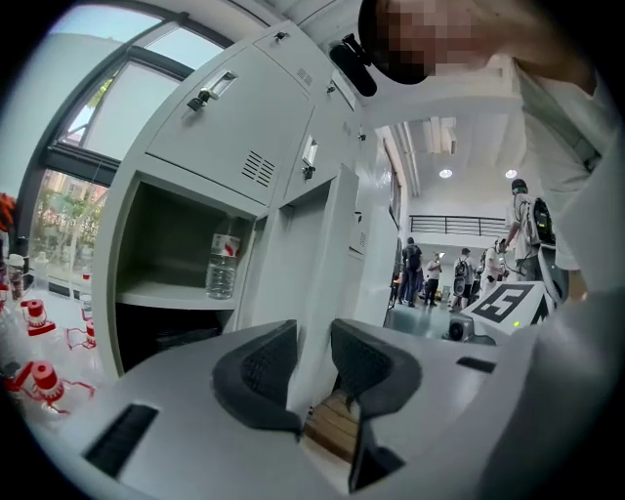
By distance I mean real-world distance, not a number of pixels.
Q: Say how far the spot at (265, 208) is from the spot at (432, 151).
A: Somewhere around 6.37m.
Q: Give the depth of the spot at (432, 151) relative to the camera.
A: The camera is 3.72m from the spot at (432, 151).
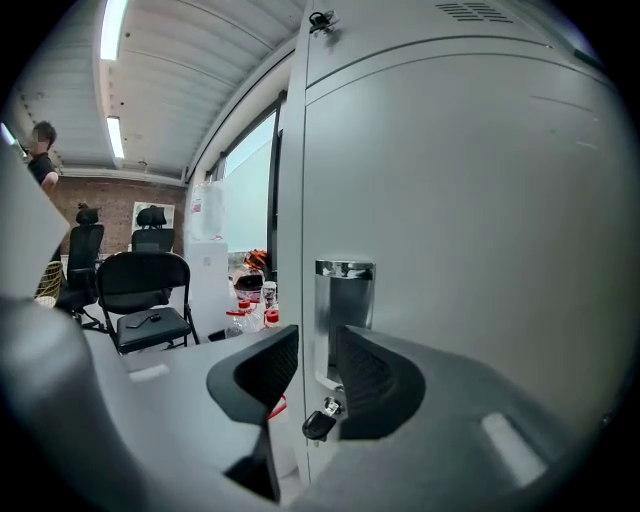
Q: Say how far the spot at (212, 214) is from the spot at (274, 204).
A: Somewhere around 0.48m.
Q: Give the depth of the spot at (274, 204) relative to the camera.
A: The camera is 1.18m from the spot at (274, 204).
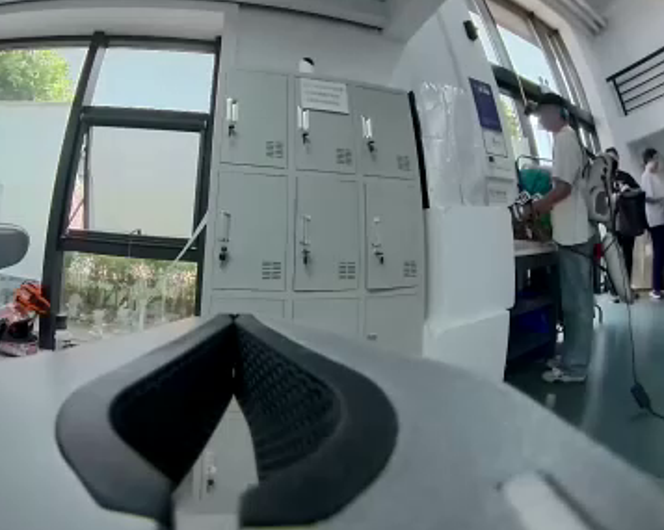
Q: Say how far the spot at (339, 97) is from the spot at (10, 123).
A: Somewhere around 2.17m.
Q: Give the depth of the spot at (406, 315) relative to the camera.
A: The camera is 1.23m from the spot at (406, 315).
